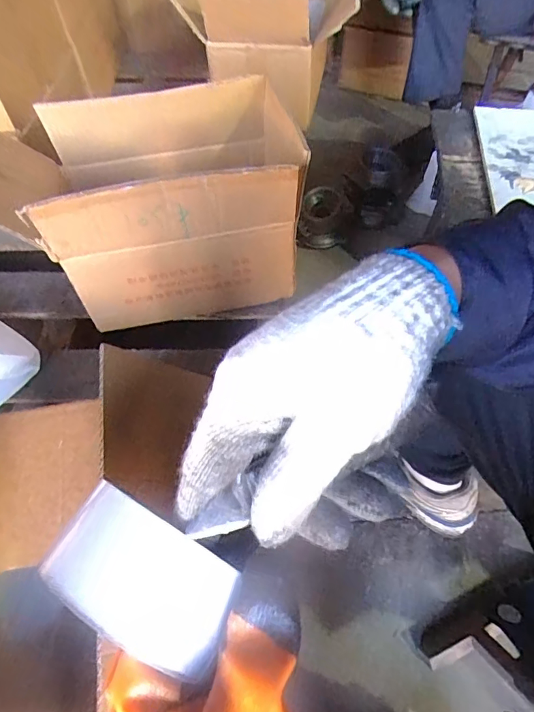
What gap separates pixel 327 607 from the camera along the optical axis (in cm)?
64.3

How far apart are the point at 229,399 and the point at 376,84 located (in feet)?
5.772

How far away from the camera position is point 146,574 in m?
0.180

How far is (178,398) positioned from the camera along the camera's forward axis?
0.369 m

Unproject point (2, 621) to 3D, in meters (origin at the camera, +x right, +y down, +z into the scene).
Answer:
(-0.250, 0.251, 0.434)

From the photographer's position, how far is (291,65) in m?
0.914

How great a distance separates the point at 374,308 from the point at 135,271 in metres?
0.536

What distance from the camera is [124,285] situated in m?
0.658

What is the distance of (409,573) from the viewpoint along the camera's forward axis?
68.4cm

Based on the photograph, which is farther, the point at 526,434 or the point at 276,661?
the point at 526,434

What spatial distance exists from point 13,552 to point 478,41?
1.494 m

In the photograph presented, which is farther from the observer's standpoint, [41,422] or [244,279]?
[244,279]

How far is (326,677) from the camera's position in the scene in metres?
0.607

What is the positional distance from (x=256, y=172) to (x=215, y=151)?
10.72 inches

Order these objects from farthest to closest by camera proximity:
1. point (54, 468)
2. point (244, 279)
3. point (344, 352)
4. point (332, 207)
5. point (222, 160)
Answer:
point (332, 207) → point (222, 160) → point (244, 279) → point (54, 468) → point (344, 352)

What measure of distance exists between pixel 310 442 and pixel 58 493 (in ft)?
1.018

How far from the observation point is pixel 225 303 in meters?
0.753

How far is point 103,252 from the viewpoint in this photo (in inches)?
23.68

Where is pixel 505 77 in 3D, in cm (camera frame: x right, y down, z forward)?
(77.7, -90.8, 149.9)

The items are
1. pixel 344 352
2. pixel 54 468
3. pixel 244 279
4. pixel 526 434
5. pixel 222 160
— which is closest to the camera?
pixel 344 352

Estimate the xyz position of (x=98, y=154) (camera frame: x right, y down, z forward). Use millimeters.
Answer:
(-265, -316, 722)

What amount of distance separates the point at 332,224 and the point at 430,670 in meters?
0.869

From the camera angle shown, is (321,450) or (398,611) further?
(398,611)
